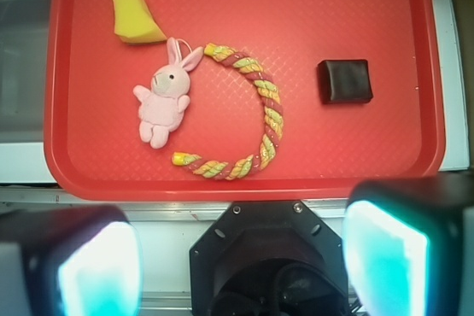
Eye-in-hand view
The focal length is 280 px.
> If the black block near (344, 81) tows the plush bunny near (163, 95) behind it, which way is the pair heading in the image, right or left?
right
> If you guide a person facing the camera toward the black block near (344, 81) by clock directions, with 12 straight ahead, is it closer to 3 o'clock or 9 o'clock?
9 o'clock
